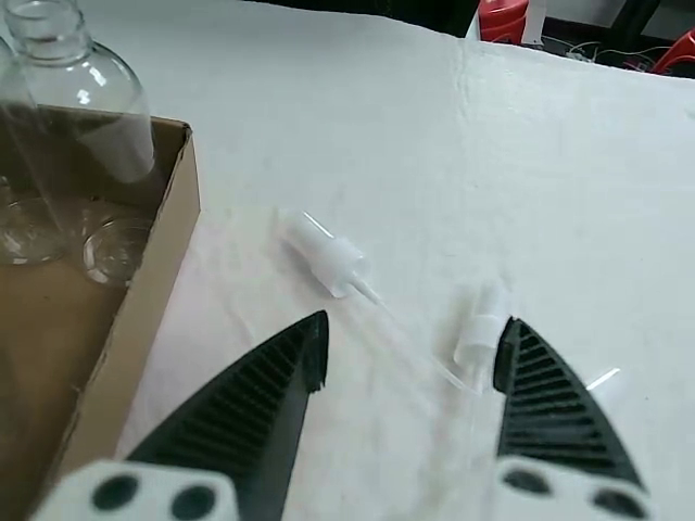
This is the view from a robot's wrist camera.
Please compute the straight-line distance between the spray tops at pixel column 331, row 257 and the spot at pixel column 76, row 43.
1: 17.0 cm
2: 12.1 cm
2: 12.1 cm

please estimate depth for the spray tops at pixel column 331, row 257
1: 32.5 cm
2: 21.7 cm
2: 21.7 cm

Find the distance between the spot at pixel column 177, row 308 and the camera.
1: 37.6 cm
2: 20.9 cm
2: 20.9 cm

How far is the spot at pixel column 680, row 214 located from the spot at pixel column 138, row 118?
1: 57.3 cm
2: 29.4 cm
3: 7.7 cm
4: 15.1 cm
2: 29.4 cm

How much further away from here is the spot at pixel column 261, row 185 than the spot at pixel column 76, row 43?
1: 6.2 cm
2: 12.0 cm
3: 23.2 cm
2: 12.0 cm

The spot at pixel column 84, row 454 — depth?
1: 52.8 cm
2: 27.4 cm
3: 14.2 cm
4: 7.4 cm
3: 14.2 cm

